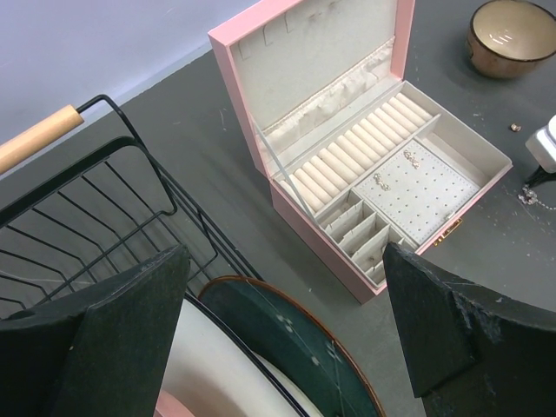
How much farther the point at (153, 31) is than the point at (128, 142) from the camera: 199 mm.
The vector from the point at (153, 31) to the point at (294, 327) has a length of 514 mm.
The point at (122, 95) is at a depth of 565 mm.
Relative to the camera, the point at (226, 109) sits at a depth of 536 mm.
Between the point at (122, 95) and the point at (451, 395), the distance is 618 mm.
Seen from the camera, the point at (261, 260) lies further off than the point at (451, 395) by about 349 mm.
